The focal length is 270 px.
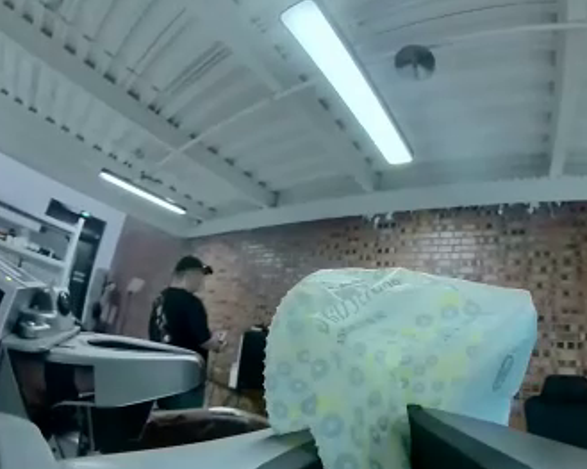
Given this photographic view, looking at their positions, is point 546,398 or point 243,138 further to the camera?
point 243,138

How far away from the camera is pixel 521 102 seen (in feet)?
6.053

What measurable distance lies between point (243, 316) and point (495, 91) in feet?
15.188

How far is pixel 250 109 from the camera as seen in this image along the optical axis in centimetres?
314.8

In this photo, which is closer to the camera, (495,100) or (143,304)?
(495,100)

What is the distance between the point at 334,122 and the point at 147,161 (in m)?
3.715

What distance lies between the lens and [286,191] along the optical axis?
4999 mm

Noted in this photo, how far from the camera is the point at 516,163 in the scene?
244.8 centimetres

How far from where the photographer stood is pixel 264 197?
5101mm

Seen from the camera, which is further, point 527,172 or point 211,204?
point 211,204

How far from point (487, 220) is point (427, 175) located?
3.533 ft

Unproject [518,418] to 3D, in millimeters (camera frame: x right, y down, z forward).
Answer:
(1852, 1636, 1455)

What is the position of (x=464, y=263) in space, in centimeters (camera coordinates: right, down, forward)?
(176.6, 27.7, 240.6)

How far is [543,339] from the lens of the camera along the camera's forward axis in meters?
1.568

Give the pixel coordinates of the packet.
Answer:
(386, 339)

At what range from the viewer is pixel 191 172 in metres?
5.049

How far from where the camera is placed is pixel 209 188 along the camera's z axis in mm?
5514

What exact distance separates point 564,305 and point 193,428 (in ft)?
9.314
